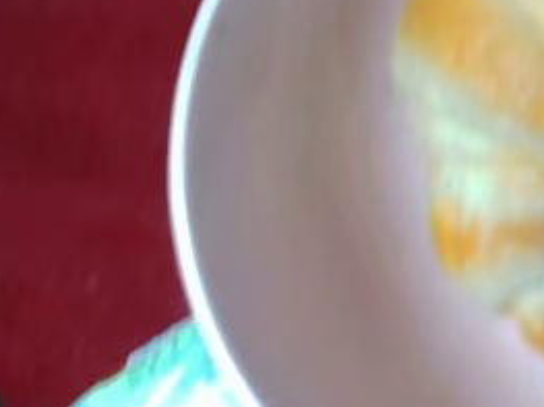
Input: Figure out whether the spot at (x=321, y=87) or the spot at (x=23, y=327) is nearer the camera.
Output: spot at (x=321, y=87)
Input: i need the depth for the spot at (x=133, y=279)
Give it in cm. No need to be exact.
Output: 30
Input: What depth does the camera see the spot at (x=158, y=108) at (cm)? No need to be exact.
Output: 30
